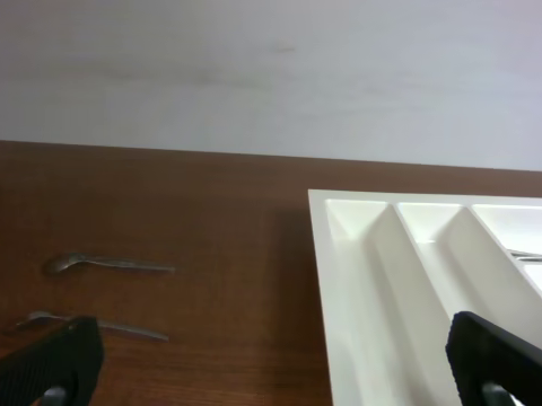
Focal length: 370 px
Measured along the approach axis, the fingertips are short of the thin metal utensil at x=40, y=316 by 16.4cm.
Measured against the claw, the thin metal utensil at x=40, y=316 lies left.
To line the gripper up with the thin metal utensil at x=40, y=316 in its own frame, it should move 20.3cm left and 15.0cm down.
